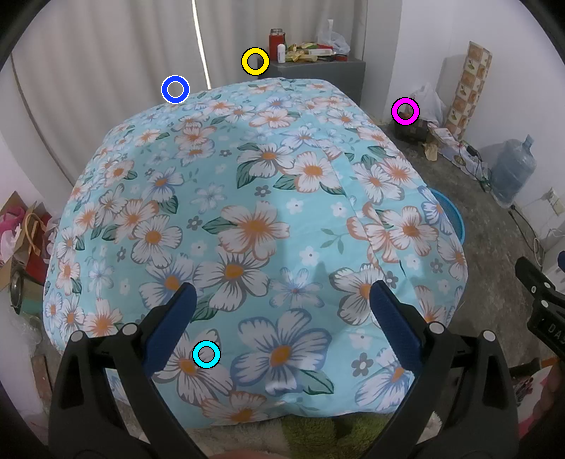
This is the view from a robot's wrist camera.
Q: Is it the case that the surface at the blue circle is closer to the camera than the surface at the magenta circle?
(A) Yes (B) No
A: A
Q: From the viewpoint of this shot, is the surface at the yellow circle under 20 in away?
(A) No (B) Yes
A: A
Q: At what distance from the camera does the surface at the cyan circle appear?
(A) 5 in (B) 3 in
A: A
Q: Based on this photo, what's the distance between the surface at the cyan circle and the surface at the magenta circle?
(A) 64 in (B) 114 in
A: A
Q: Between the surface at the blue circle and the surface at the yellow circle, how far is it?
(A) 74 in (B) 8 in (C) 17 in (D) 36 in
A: C
